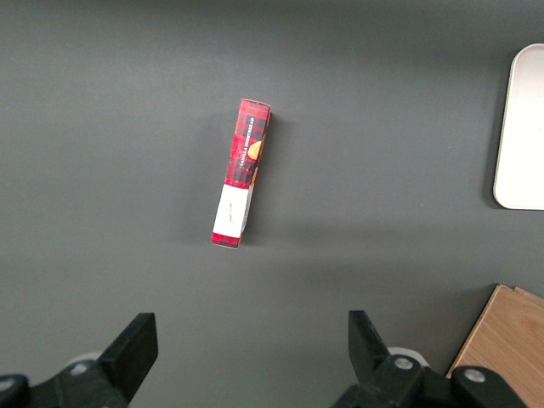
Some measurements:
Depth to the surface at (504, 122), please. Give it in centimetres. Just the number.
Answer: 53.1
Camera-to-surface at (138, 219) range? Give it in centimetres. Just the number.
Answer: 55.0
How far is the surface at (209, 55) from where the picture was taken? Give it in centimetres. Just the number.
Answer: 50.5
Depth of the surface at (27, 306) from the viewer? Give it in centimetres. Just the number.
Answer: 57.5
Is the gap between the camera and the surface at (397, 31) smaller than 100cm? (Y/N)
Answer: Y
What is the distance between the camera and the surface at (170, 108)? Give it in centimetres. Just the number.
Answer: 51.7
